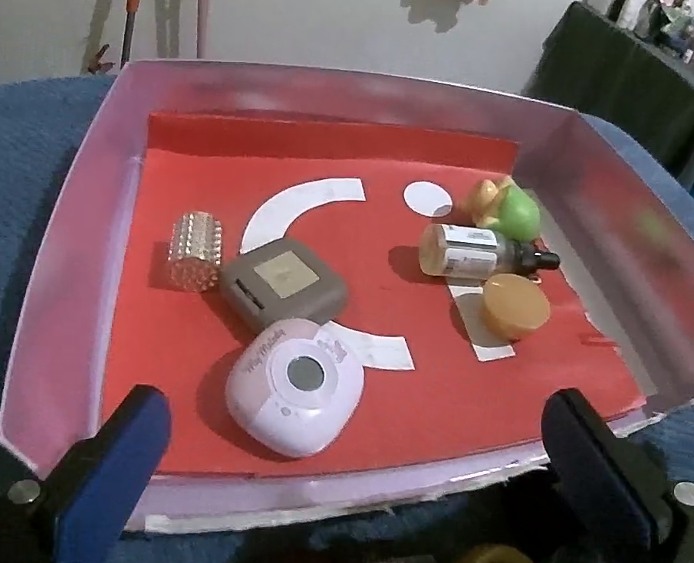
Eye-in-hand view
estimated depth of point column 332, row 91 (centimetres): 27.3
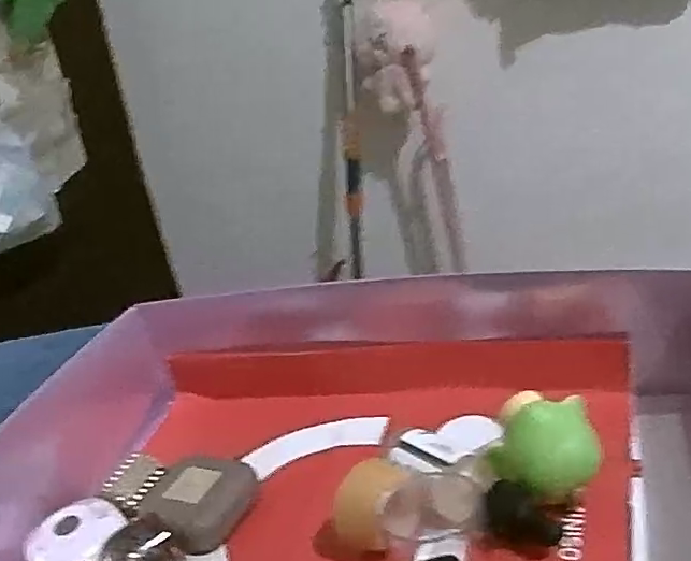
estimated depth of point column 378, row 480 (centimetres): 23.7
